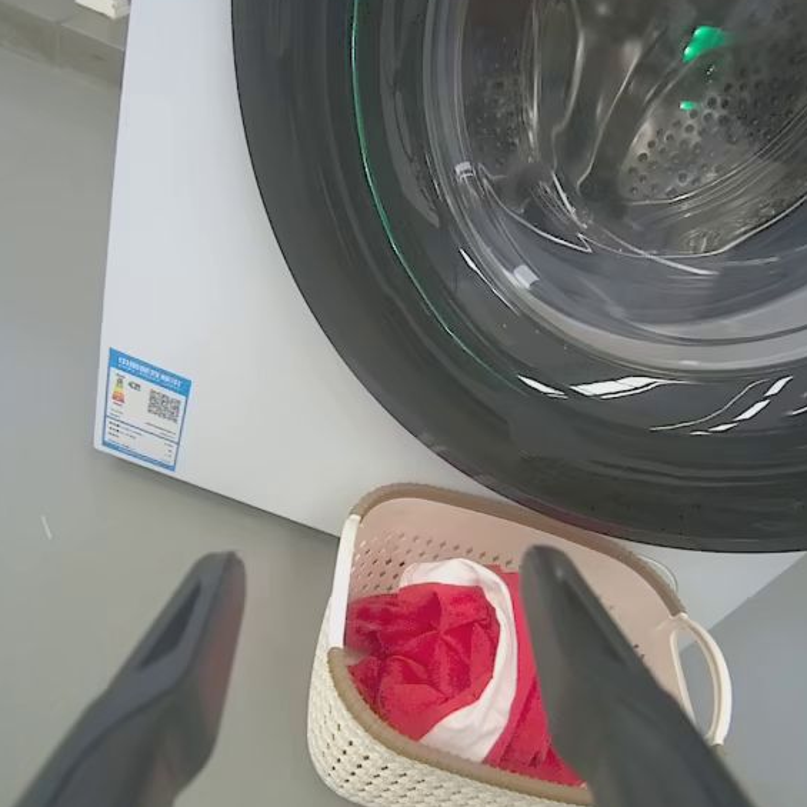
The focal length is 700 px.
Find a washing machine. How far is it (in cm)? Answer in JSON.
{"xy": [720, 252], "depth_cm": 44.7}
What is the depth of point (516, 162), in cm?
43.0
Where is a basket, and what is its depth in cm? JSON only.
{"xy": [416, 523], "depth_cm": 55.7}
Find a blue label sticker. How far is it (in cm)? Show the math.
Pixel: (143, 390)
Edge pixels: (102, 401), (185, 419)
Apparent span = √((185 - 102)² + (419 - 401)²) = 85 px
Physical span ≈ 7.1 cm
Depth = focal length × physical span / apparent span = 700 × 7.1 / 85 = 58.5 cm
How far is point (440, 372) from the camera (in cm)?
44.8
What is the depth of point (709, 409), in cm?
43.1
